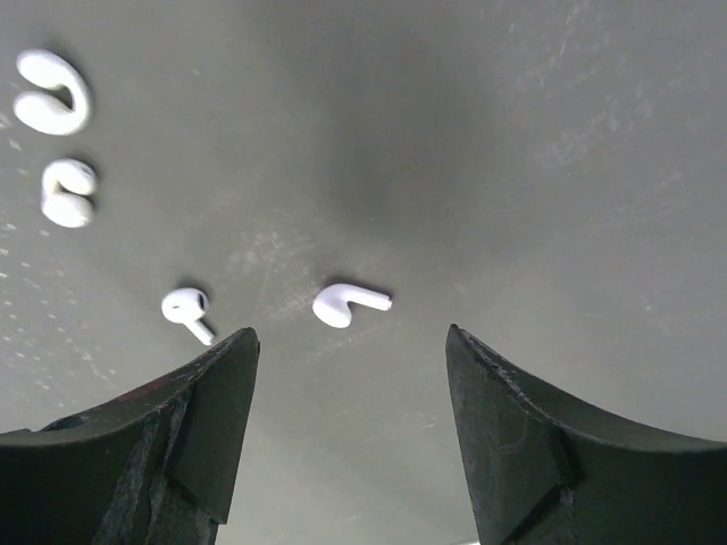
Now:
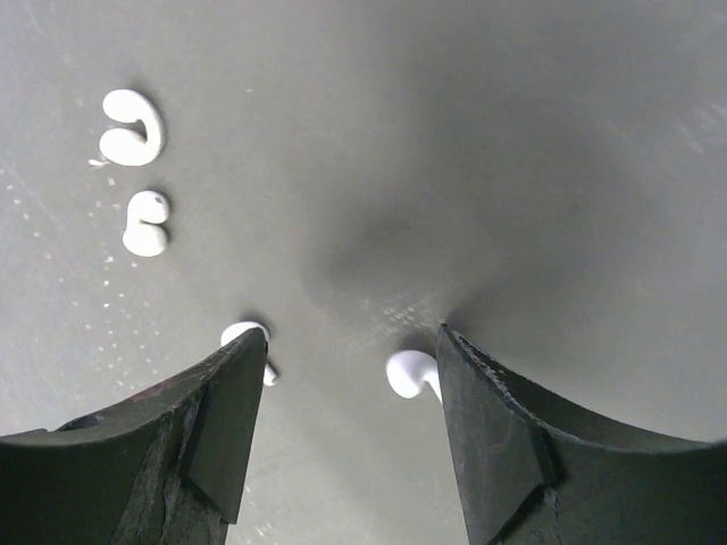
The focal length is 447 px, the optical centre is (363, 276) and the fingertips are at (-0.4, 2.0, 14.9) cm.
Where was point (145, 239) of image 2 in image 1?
[70, 210]
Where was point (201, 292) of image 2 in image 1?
[131, 261]
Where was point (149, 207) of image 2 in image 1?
[73, 177]
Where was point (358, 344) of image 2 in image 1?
[289, 294]
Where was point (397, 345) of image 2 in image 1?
[323, 285]
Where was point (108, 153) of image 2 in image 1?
[25, 118]
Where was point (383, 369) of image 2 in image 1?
[312, 310]
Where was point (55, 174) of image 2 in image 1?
out of view
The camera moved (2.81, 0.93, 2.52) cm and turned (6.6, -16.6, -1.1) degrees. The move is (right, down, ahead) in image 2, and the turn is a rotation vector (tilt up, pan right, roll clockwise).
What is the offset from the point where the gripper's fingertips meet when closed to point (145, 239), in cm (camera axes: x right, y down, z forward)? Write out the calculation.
Same point in image 1: (70, 210)
Lens distortion: small
With the camera's turn undone = (70, 210) rotated by (-6.6, 16.6, 1.1) degrees = (232, 264)
Disparity in x = 232 − 145 = 87 px
Pixels from centre = 232 − 363 = -131 px
Depth = (focal length × move right − pixels from centre × move ahead) / disparity = (447 × 2.81 − (-131) × 2.52) / 87 = (1256.07 − (-330.12)) / 87 = 1586.19 / 87 = 18.2 cm
Right of the camera = (x − centre x) × depth / focal length = (145 − 363) × 18.2 / 447 = -8.9 cm
Down from the camera = (y − centre y) × depth / focal length = (239 − 276) × 18.2 / 447 = -1.5 cm
Offset = (right, down, depth) − fingertips = (-8.9, -1.5, 18.2) − (-0.4, 2.0, 14.9) = (-8.5, -3.5, 3.3) cm
Is that point where the fingertips would close? no
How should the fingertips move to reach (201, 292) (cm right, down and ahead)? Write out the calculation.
Same point in image 1: (131, 261)
Lens distortion: small
With the camera's turn undone = (131, 261) rotated by (-6.6, 16.6, 1.1) degrees = (277, 309)
Disparity in x = 277 − 201 = 76 px
Pixels from centre = 277 − 363 = -86 px
Depth = (focal length × move right − pixels from centre × move ahead) / disparity = (447 × 2.81 − (-86) × 2.52) / 76 = (1256.07 − (-216.72)) / 76 = 1472.79 / 76 = 19.4 cm
Right of the camera = (x − centre x) × depth / focal length = (201 − 363) × 19.4 / 447 = -7.0 cm
Down from the camera = (y − centre y) × depth / focal length = (292 − 276) × 19.4 / 447 = 0.7 cm
Offset = (right, down, depth) − fingertips = (-7.0, 0.7, 19.4) − (-0.4, 2.0, 14.9) = (-6.6, -1.3, 4.5) cm
Is that point where the fingertips would close? no
